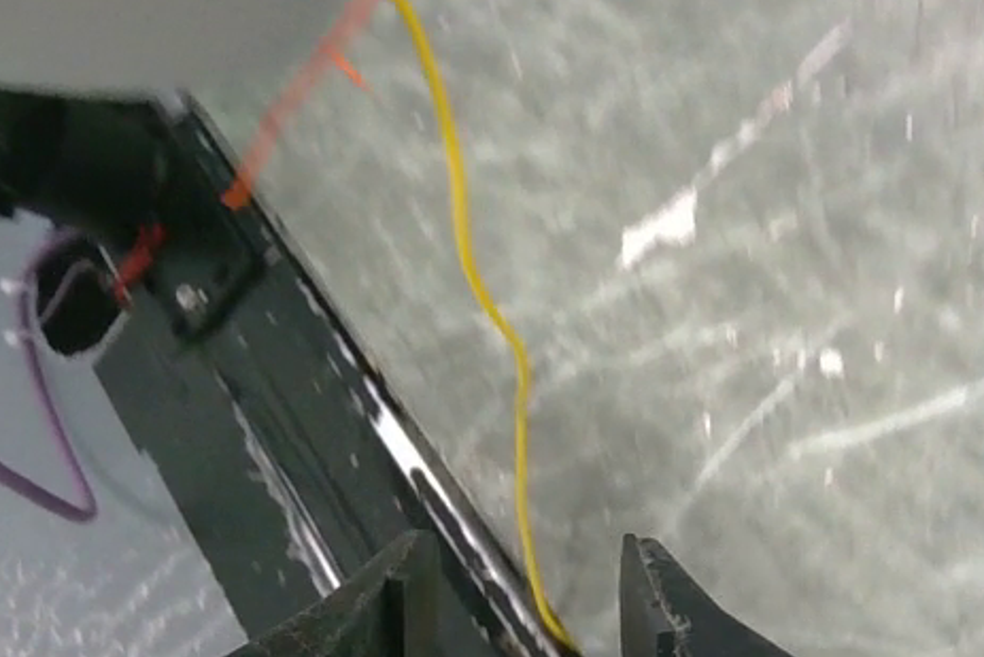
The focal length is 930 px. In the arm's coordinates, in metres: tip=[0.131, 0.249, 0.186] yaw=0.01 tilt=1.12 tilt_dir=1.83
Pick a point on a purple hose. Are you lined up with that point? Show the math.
Purple hose: at (75, 509)
Where the gripper would land if it went straight down: (796, 589)
Gap right in the picture ~ -0.360 m
Gap up in the picture ~ 0.045 m
Picture right, in the arm's axes = (cos(yaw), sin(yaw)) = (cos(0.01), sin(0.01)) = (1.000, 0.010)
Picture up, in the arm's axes = (-sin(yaw), cos(yaw)) = (-0.010, 1.000)
Move = gap right * picture right + gap up * picture up = -0.360 * (1.000, 0.010) + 0.045 * (-0.010, 1.000) = (-0.360, 0.041) m
Goal = tip + move = (0.131, 0.249) + (-0.360, 0.041) = (-0.229, 0.290) m
Distance to move = sqrt((-0.360)**2 + 0.041**2) = 0.362 m
Lined up (within 0.02 m)? 0.362 >= 0.02, so no
